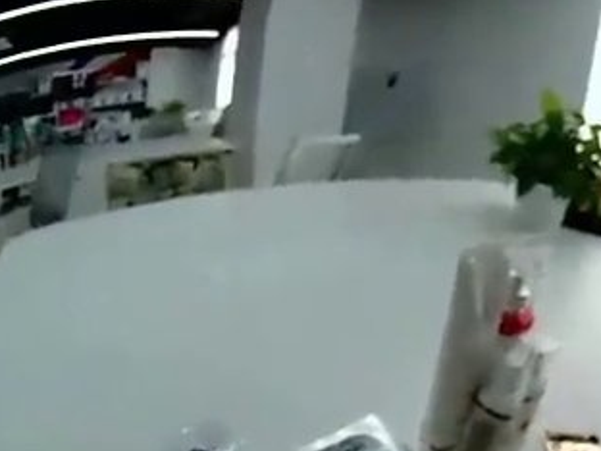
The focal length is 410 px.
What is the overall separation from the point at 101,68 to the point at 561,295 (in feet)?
19.045

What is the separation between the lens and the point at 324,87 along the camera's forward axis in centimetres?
283.4

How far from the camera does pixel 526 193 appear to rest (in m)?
0.928

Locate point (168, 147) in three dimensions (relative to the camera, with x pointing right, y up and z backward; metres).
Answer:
(-0.877, 0.541, -2.571)

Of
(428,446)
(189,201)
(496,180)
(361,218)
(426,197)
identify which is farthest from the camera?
(496,180)

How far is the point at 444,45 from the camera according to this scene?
2.760m

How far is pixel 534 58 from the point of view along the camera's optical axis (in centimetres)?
220.1

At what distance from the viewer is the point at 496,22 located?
2390mm

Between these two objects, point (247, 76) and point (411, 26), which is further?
point (411, 26)

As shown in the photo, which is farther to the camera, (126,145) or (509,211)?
(126,145)

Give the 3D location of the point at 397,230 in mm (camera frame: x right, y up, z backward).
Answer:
(206, -9, -855)

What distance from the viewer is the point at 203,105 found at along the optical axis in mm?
5368

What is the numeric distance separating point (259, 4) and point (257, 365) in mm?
2772

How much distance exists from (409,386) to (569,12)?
270.1cm

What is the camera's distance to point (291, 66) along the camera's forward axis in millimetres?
2670

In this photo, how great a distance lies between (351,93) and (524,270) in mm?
3550

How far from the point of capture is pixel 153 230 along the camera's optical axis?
85.2 cm

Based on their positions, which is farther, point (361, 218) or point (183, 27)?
point (183, 27)

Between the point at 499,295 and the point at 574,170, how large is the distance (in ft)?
2.816

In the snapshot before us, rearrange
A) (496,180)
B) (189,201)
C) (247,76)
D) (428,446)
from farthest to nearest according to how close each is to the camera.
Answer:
1. (247,76)
2. (496,180)
3. (189,201)
4. (428,446)

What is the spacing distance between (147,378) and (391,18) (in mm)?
3464

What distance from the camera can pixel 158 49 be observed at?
16.700 ft

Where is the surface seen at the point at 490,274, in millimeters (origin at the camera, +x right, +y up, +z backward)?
(109, -26, -216)
